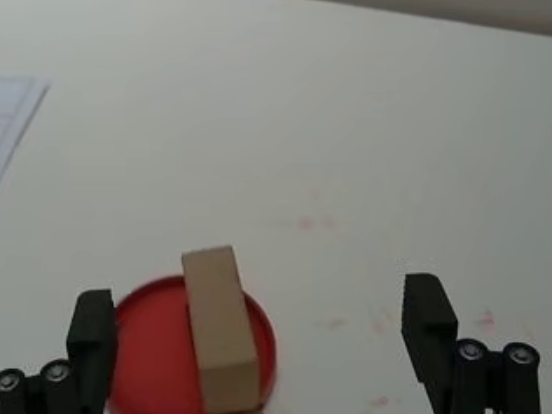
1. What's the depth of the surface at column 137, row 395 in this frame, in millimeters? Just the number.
267
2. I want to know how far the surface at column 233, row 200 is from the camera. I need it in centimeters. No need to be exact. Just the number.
33
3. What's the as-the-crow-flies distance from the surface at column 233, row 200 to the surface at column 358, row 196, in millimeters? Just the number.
61
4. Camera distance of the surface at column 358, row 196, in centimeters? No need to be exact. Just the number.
34
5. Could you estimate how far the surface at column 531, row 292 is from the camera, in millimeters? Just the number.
310
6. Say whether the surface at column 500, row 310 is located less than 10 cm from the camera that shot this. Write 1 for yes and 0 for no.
0
